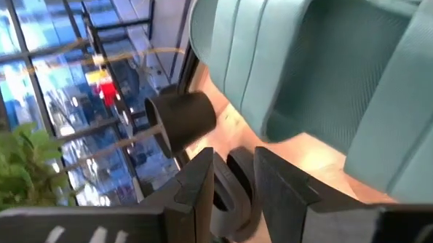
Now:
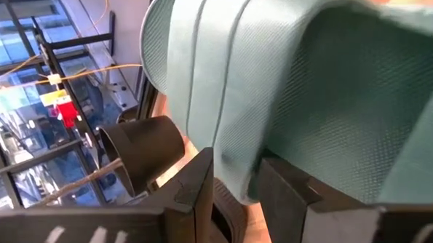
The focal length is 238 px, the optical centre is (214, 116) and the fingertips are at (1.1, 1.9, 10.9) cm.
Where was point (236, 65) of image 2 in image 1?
[262, 35]
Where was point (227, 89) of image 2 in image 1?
[255, 54]
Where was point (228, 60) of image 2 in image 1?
[257, 31]
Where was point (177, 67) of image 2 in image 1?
[220, 37]
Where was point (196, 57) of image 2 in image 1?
[235, 29]
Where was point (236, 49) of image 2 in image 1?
[263, 23]
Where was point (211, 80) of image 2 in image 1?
[244, 47]
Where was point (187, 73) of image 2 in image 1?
[227, 42]
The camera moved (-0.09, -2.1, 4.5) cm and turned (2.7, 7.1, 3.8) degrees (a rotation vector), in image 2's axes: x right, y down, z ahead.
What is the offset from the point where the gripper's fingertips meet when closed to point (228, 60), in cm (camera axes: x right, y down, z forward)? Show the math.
Match in image 1: (257, 31)
Lens distortion: small
Corrected for the turn = (257, 31) rotated by (-2.7, -7.1, -3.8) degrees = (221, 43)
Parallax in y = 43 - 60 = -17 px
Pixels from centre = 43 - 116 = -73 px
Depth = (focal length · move down - pixels from centre · move ahead) / parallax = (238 · (-2.1) - (-73) · 4.5) / (-17) = (-499.8 - (-328.5)) / (-17) = -171.3 / (-17) = 10.1 cm
Right of the camera = (x - centre x) · depth / focal length = (228 - 214) · 10.1 / 238 = 0.6 cm
Down from the camera = (y - centre y) · depth / focal length = (60 - 116) · 10.1 / 238 = -2.4 cm
From the fingertips = (right, down, depth) - fingertips = (0.6, -2.4, 10.1) - (1.1, 1.9, 10.9) = (-0.5, -4.3, -0.8) cm
Between the fingers? no
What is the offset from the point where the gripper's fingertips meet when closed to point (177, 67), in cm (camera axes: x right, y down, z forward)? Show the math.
Match in image 1: (220, 37)
Lens distortion: small, but the point shifts too little to triangulate reliably
Depth ≈ 12.9 cm
Right of the camera = (x - centre x) · depth / focal length = (177 - 214) · 12.9 / 238 = -2.0 cm
Down from the camera = (y - centre y) · depth / focal length = (67 - 116) · 12.9 / 238 = -2.7 cm
From the fingertips = (right, down, depth) - fingertips = (-2.0, -2.7, 12.9) - (1.1, 1.9, 10.9) = (-3.1, -4.6, 2.0) cm
Between the fingers? no
